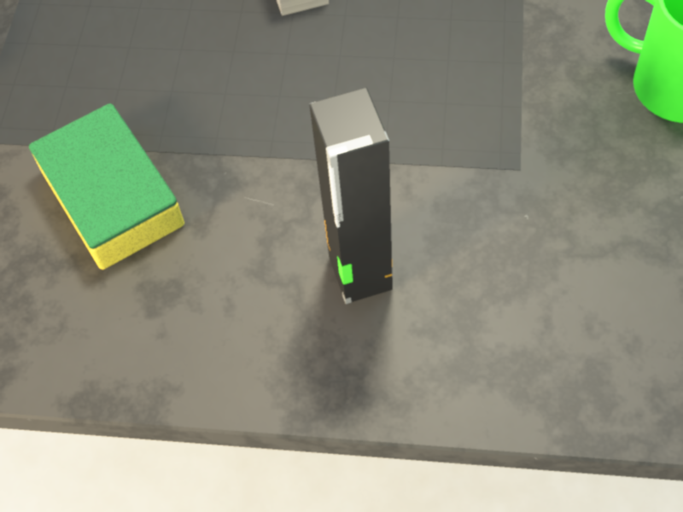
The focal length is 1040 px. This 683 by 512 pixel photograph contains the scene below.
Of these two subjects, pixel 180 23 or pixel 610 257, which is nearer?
pixel 610 257

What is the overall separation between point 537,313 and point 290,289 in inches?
7.13

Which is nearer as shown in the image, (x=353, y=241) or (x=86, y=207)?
(x=353, y=241)

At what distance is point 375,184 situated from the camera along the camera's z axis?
0.644m

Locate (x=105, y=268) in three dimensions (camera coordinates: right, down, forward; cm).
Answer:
(-17.8, 0.9, 78.9)

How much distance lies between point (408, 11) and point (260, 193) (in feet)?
0.723

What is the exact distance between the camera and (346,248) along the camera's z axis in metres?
0.698

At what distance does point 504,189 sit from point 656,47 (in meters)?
0.156

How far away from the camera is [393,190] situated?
2.669ft

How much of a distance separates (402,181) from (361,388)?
17.7cm

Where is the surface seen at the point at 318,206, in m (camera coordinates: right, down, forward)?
(-0.018, -0.038, 0.810)

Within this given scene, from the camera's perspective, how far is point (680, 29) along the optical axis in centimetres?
75.4

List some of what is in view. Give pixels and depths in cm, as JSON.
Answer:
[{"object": "box", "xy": [354, 192], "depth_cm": 64.4}, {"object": "sponge", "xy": [107, 185], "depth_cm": 78.5}]

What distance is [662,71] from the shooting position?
797mm

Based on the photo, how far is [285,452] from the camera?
4.556ft

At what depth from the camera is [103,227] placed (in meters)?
0.767

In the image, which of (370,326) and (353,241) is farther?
(370,326)

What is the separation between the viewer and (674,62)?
781 millimetres
